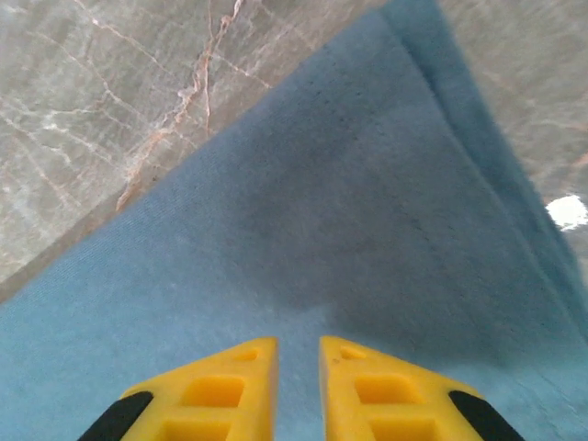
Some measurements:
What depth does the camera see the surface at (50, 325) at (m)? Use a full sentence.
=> The surface at (50, 325) has a depth from the camera of 0.14 m.
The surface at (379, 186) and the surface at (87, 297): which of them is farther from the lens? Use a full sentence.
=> Between the surface at (379, 186) and the surface at (87, 297), the more distant from the lens is the surface at (87, 297).
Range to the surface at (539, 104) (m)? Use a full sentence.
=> By my estimate, the surface at (539, 104) is 0.08 m from the camera.
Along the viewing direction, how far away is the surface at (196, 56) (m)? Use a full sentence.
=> The estimated depth of the surface at (196, 56) from the camera is 0.09 m.
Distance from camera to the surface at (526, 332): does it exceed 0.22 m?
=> No.
